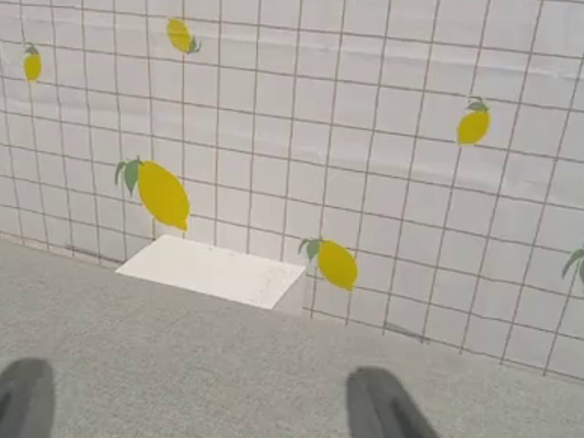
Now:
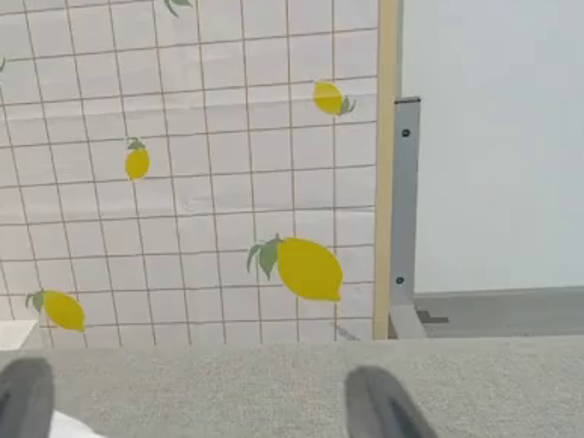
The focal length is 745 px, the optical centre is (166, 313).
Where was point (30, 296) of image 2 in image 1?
[306, 242]
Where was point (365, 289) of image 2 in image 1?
out of view
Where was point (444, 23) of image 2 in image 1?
out of view
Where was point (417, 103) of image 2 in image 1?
out of view
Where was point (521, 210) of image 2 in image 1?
out of view
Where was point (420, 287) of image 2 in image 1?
out of view
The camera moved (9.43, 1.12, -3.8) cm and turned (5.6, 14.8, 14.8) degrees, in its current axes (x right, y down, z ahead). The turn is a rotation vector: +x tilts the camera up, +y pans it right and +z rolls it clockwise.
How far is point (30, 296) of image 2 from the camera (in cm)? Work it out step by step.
In image 1: (306, 242)
Lens distortion: small
Without the rotation = (306, 242) rotated by (-5.6, -14.8, -14.8) degrees = (101, 307)
Shift in x = 101 - 30 = 71 px
Pixels from centre = 101 - 166 = -65 px
Depth = (focal length × move right - pixels from centre × move ahead) / shift = (745 × 9.43 - (-65) × (-3.8)) / 71 = (7025.35 - 247) / 71 = 6778.35 / 71 = 95.5 cm
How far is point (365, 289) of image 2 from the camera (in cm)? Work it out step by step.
In image 1: out of view, so can't triangulate
Depth ≈ 87.7 cm
